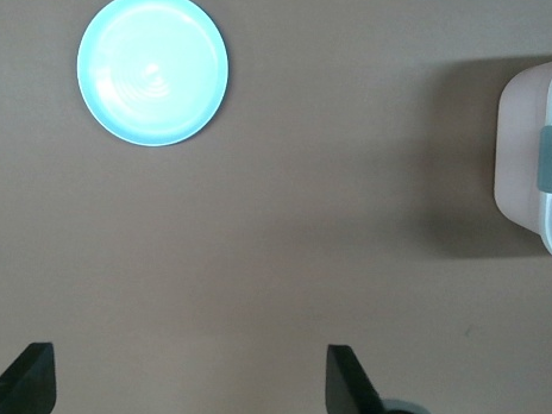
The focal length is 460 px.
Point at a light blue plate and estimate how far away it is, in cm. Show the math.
Position in the image: (152, 61)
Endpoints: (77, 68), (227, 68)
Apparent span = 227 - 77 = 150 px
Real span ≈ 18.4 cm
Depth = focal length × real span / apparent span = 460 × 18.4 / 150 = 56.4 cm
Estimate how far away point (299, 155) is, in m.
0.594
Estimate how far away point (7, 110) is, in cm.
59.1
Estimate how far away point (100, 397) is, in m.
0.659
